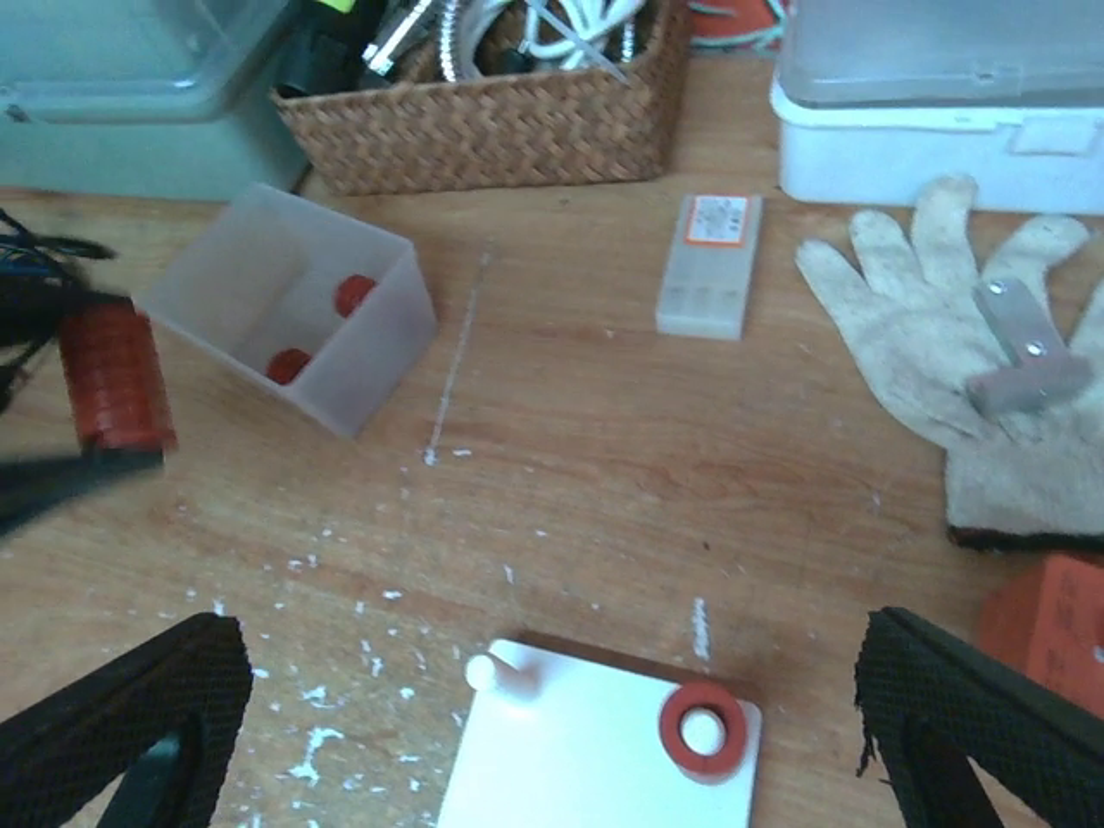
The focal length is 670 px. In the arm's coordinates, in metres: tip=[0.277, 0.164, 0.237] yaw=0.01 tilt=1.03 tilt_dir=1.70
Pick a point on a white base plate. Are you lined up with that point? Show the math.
White base plate: at (578, 766)
Going straight down, the gripper lands at: (656, 755)
Gap right in the image ~ -0.032 m
Gap up in the image ~ -0.005 m
Image right, in the arm's axes = (cos(yaw), sin(yaw)) = (cos(0.01), sin(0.01)) = (1.000, 0.010)
Image up, in the arm's axes = (-sin(yaw), cos(yaw)) = (-0.010, 1.000)
Move = gap right * image right + gap up * image up = -0.032 * (1.000, 0.010) + (-0.005) * (-0.010, 1.000) = (-0.032, -0.005) m
New position = tip + move = (0.277, 0.164) + (-0.032, -0.005) = (0.245, 0.159) m
Distance to move = sqrt((-0.032)**2 + (-0.005)**2) = 0.032 m
Lined up (within 0.02 m)? 0.032 >= 0.02, so no
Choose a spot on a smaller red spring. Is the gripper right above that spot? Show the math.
Smaller red spring: at (702, 730)
Going straight down, the gripper lands at: (656, 755)
Gap right in the image ~ 0.019 m
Gap up in the image ~ 0.003 m
Image right, in the arm's axes = (cos(yaw), sin(yaw)) = (cos(0.01), sin(0.01)) = (1.000, 0.010)
Image up, in the arm's axes = (-sin(yaw), cos(yaw)) = (-0.010, 1.000)
Move = gap right * image right + gap up * image up = 0.019 * (1.000, 0.010) + 0.003 * (-0.010, 1.000) = (0.019, 0.003) m
New position = tip + move = (0.277, 0.164) + (0.019, 0.003) = (0.296, 0.167) m
Distance to move = sqrt(0.019**2 + 0.003**2) = 0.019 m
Lined up (within 0.02 m)? 0.019 < 0.02, so yes
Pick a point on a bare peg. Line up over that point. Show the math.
Bare peg: at (492, 675)
Going straight down, the gripper lands at: (656, 755)
Gap right in the image ~ -0.053 m
Gap up in the image ~ 0.022 m
Image right, in the arm's axes = (cos(yaw), sin(yaw)) = (cos(0.01), sin(0.01)) = (1.000, 0.010)
Image up, in the arm's axes = (-sin(yaw), cos(yaw)) = (-0.010, 1.000)
Move = gap right * image right + gap up * image up = -0.053 * (1.000, 0.010) + 0.022 * (-0.010, 1.000) = (-0.053, 0.021) m
New position = tip + move = (0.277, 0.164) + (-0.053, 0.021) = (0.224, 0.185) m
Distance to move = sqrt((-0.053)**2 + 0.021**2) = 0.057 m
Lined up to begin with (within 0.02 m)? 0.057 >= 0.02, so no
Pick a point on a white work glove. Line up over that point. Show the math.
White work glove: at (940, 345)
Going straight down, the gripper lands at: (656, 755)
Gap right in the image ~ 0.159 m
Gap up in the image ~ 0.186 m
Image right, in the arm's axes = (cos(yaw), sin(yaw)) = (cos(0.01), sin(0.01)) = (1.000, 0.010)
Image up, in the arm's axes = (-sin(yaw), cos(yaw)) = (-0.010, 1.000)
Move = gap right * image right + gap up * image up = 0.159 * (1.000, 0.010) + 0.186 * (-0.010, 1.000) = (0.157, 0.188) m
New position = tip + move = (0.277, 0.164) + (0.157, 0.188) = (0.434, 0.352) m
Distance to move = sqrt(0.157**2 + 0.188**2) = 0.245 m
Lined up to begin with (within 0.02 m)? 0.245 >= 0.02, so no
